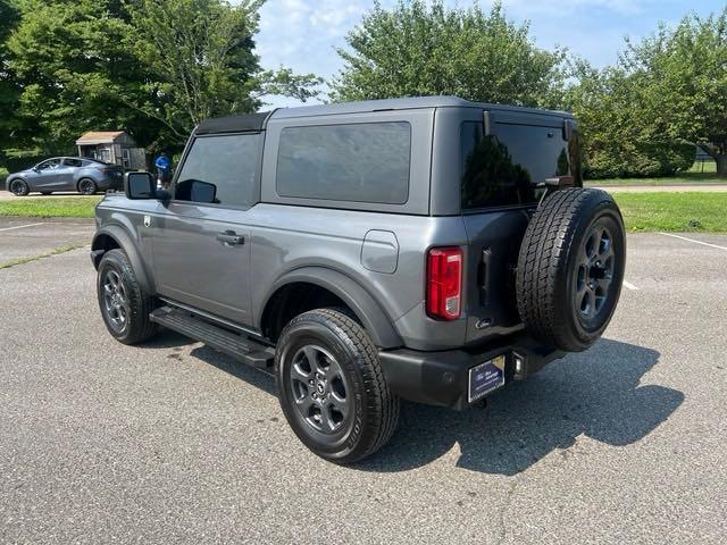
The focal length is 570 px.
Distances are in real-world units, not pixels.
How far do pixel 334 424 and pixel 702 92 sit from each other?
1076 inches

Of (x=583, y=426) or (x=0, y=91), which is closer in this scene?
(x=583, y=426)

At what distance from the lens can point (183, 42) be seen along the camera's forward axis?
1950 cm

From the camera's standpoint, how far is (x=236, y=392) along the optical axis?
4.00 m

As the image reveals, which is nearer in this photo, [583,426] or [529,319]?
[529,319]

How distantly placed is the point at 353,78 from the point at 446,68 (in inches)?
180

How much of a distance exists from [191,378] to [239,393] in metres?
0.49

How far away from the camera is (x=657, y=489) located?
2785 mm

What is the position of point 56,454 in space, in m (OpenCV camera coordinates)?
(-1.69, 1.00, 3.14)

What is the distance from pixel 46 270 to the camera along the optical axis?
827 cm

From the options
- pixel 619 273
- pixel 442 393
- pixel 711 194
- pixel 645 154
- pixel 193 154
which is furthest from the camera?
pixel 645 154

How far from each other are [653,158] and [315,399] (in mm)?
27238

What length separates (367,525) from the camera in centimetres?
255

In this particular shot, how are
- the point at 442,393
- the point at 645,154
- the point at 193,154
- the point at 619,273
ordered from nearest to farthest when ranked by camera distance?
the point at 442,393 < the point at 619,273 < the point at 193,154 < the point at 645,154

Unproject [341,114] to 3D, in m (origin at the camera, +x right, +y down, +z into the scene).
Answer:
(-0.12, -0.87, 3.15)

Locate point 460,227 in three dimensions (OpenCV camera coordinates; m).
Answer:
(0.46, -0.21, 2.70)

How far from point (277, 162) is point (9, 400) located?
8.01ft

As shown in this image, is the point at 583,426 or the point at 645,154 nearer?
the point at 583,426

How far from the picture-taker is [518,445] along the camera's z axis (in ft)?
10.7

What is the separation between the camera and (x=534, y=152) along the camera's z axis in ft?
10.7

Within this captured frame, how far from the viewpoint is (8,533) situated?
249cm

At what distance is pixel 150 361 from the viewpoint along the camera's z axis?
4605 millimetres

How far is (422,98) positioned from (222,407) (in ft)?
7.61
